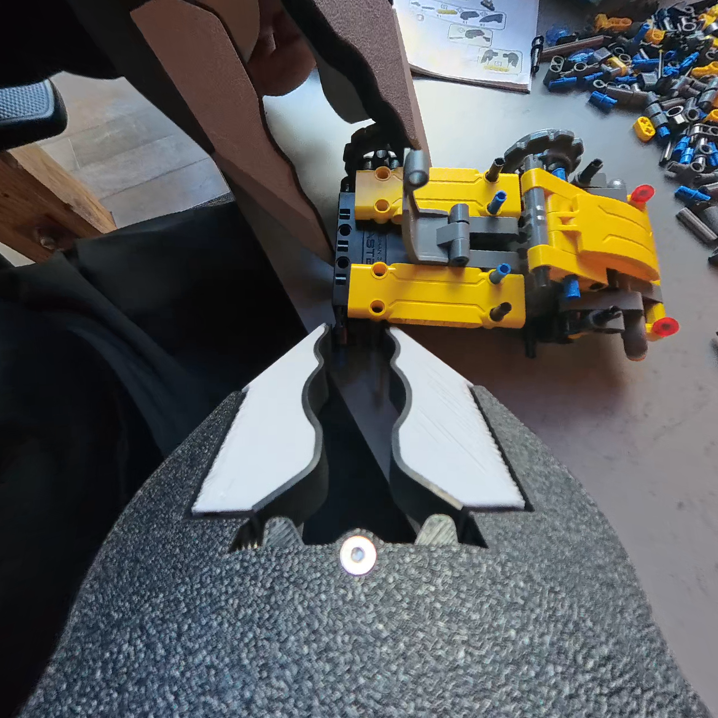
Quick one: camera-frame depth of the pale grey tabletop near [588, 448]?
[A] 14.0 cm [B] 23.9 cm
[A]
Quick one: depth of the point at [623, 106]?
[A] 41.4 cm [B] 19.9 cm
[B]
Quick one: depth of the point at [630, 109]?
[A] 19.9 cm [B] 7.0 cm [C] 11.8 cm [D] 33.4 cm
[A]
